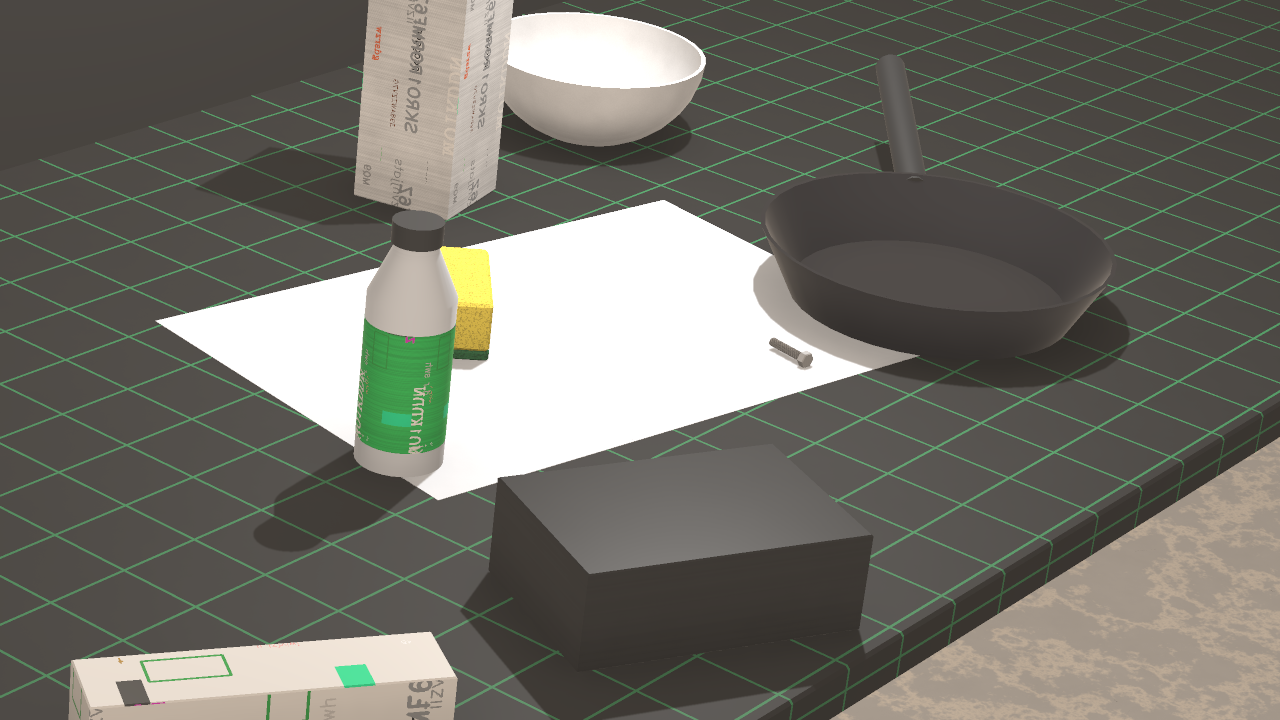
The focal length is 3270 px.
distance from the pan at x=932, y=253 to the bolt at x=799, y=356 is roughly 0.23m
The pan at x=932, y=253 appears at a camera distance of 2.27m.
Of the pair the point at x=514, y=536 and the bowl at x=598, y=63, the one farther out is the bowl at x=598, y=63.
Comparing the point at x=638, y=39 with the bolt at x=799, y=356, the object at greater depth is the point at x=638, y=39.
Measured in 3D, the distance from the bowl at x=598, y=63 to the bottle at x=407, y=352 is 0.68m.
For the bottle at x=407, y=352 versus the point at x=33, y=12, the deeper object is the point at x=33, y=12.
